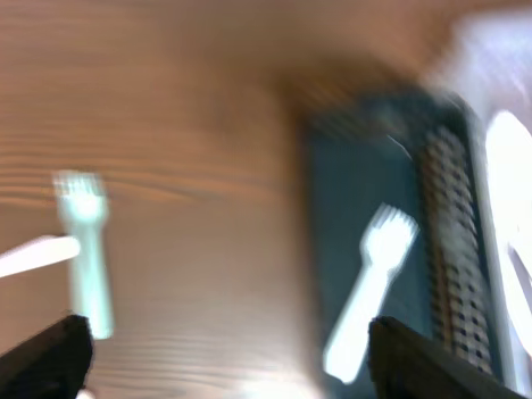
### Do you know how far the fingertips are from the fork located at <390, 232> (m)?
0.295 meters

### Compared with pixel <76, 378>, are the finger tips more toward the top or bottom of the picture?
top

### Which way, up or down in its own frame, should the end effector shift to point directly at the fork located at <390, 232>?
down

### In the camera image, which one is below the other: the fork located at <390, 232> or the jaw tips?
the jaw tips

